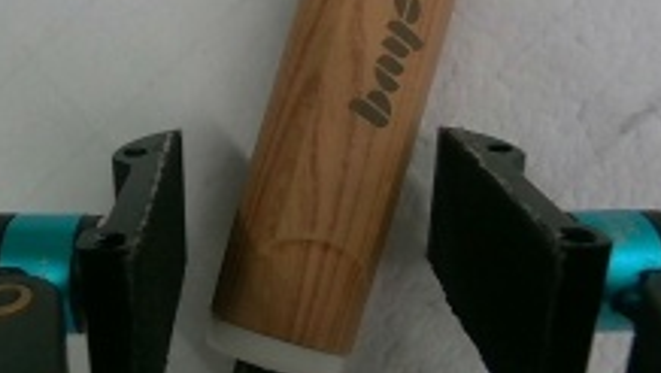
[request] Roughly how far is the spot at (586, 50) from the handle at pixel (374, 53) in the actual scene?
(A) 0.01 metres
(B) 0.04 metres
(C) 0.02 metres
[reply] (B)
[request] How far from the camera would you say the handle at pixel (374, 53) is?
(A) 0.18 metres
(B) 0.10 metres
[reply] (B)
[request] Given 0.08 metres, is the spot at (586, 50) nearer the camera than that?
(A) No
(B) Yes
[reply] (A)
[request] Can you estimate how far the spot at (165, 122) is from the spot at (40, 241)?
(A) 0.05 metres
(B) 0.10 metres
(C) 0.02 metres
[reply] (A)
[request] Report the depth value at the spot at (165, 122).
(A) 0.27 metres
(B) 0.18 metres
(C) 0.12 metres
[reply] (C)
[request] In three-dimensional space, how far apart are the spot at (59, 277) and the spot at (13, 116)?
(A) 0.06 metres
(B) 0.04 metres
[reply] (A)
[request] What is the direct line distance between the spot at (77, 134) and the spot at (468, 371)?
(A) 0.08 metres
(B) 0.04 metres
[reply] (A)
